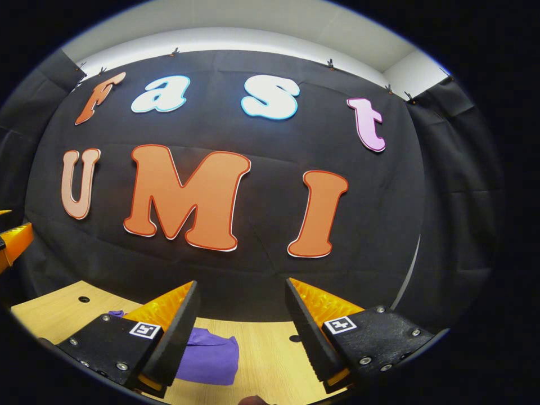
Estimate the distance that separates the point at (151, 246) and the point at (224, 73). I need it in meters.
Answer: 0.700m
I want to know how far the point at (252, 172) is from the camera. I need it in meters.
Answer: 0.481m
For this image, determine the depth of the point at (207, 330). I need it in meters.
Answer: 0.467m
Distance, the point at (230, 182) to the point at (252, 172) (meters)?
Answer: 0.066m
